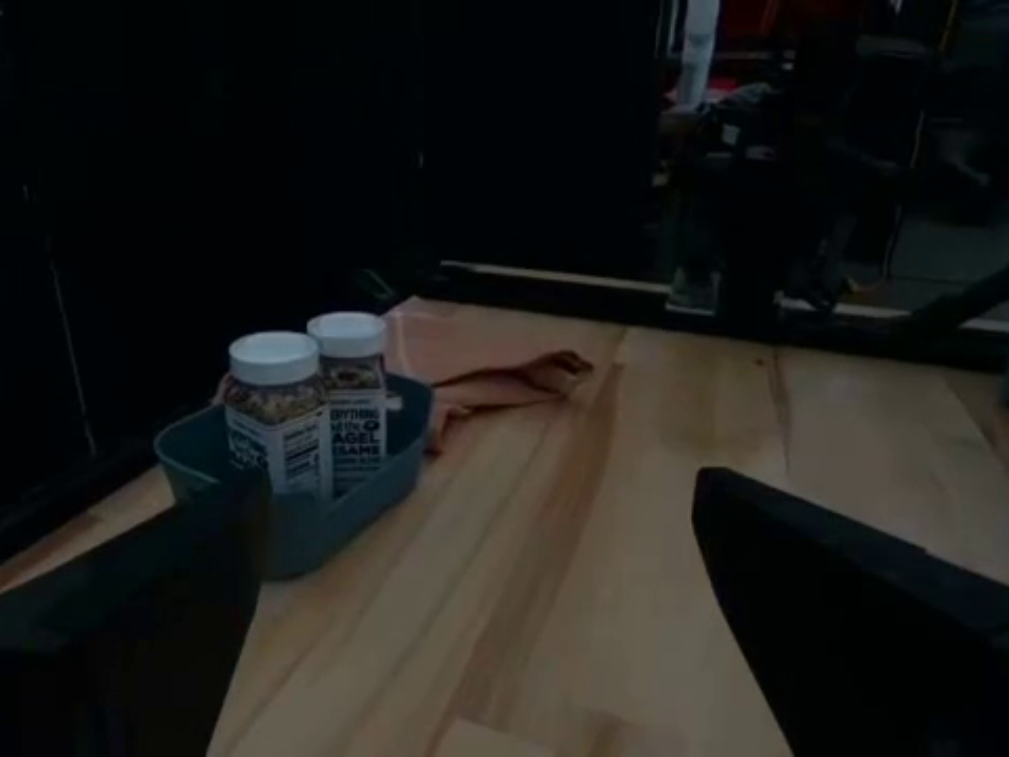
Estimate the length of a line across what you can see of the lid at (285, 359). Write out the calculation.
True span ≈ 4.3 cm
Edge pixels: (230, 359), (318, 359)
Apparent span = 318 - 230 = 88 px
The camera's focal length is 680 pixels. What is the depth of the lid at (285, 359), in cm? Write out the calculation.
Distance from the camera = focal length · true span / apparent span = 680 · 4.3 / 88 = 33.2 cm
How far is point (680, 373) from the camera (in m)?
0.605
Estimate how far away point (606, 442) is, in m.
0.488
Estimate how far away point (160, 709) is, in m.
0.070
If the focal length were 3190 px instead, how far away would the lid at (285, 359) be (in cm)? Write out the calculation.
Distance from the camera = focal length · true span / apparent span = 3190 · 4.3 / 88 = 155.9 cm
